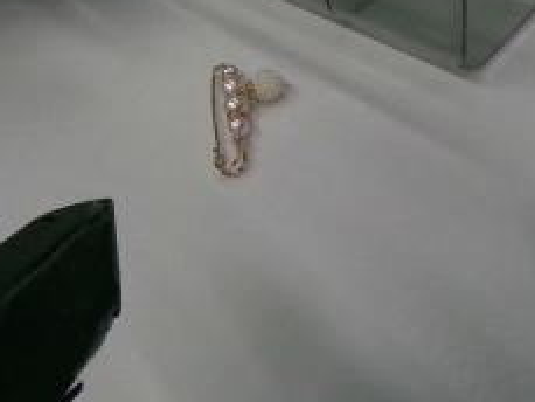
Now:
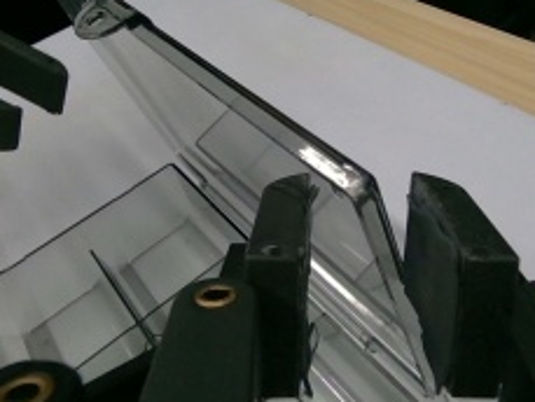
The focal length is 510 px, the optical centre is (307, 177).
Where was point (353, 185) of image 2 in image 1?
moved
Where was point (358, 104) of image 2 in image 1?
out of view
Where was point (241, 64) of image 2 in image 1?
out of view
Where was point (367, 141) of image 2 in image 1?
out of view
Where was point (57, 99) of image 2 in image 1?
moved
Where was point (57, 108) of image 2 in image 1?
moved
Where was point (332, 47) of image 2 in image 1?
out of view
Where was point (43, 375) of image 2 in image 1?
on the gripper
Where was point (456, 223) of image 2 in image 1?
on the gripper
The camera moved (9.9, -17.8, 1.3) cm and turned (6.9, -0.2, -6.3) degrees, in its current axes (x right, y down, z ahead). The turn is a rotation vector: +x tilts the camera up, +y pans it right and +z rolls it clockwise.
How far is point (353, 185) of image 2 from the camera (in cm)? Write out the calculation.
In image 1: it moved, so can't triangulate
Depth by eye: about 8.9 cm
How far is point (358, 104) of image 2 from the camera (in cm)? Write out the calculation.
In image 1: out of view, so can't triangulate
Depth by eye: about 35.8 cm
